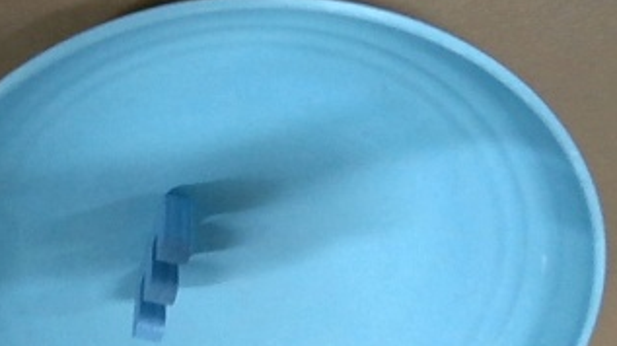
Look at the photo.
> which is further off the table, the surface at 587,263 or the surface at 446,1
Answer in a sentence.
The one that's higher is the surface at 587,263.
